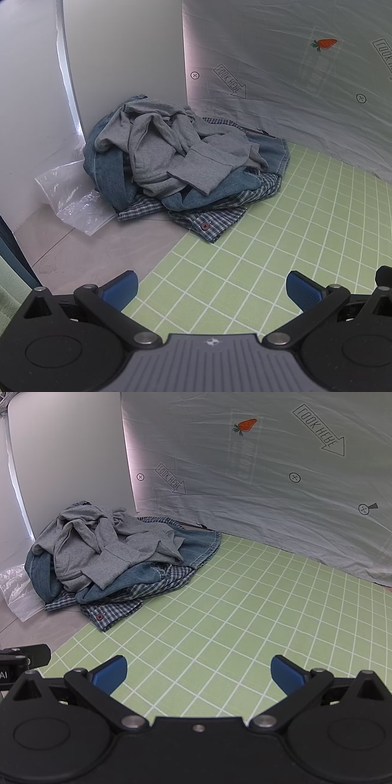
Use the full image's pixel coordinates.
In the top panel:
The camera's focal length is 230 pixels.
direct distance the spot at pixel (36, 199)–the spot at pixel (248, 227) (cm): 49
the spot at pixel (287, 87) or the spot at pixel (36, 199) in front: spot at pixel (36, 199)
lens-to-spot at pixel (139, 282) distance (cm): 31
range to the spot at pixel (248, 227) (cm): 38
larger camera distance the spot at pixel (77, 148) or the spot at pixel (30, 233): spot at pixel (77, 148)
the spot at pixel (275, 213) observed depth (cm): 40
3D dist the spot at pixel (287, 87) to the spot at pixel (139, 282) (cm): 63
